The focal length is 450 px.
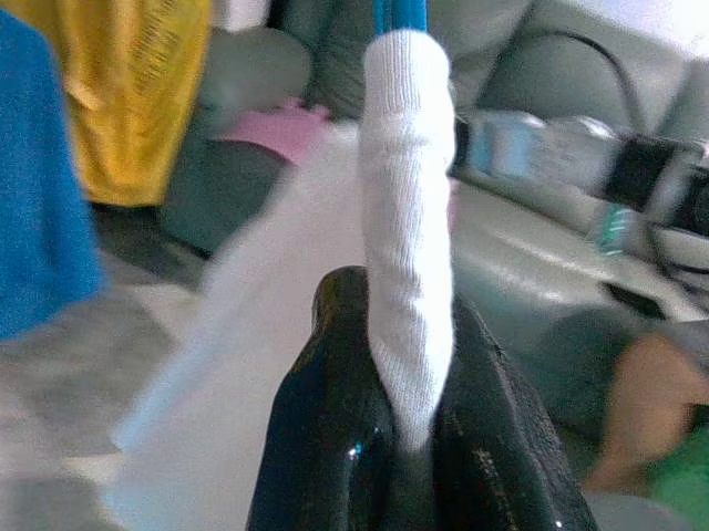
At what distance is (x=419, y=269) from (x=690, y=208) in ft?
1.087

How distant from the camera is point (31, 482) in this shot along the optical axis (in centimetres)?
80.7

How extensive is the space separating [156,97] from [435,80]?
39.63 inches

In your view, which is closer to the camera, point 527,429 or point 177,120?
point 527,429

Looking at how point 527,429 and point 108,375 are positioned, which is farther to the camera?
point 108,375

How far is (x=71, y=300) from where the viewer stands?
0.827 m

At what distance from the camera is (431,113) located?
64 millimetres

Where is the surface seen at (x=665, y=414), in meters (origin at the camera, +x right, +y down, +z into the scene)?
(0.616, 0.301, 0.881)

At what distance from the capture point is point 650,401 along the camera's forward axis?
0.900 metres

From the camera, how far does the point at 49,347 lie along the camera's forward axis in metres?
0.943

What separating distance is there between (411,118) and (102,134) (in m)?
0.999

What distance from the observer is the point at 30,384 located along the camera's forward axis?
0.888 m

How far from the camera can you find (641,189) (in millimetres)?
318

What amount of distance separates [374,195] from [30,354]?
3.670ft

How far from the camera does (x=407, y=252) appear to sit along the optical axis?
6.0cm

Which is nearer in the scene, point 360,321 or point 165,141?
point 360,321

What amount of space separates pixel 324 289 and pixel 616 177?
1.060 ft

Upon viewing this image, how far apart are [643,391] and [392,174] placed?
3.535ft

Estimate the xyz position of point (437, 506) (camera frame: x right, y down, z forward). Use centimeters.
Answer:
(1.1, 3.3, 5.9)

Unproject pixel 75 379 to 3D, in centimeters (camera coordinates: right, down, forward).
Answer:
(-58.6, 24.2, 91.7)

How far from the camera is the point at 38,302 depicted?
0.809 meters
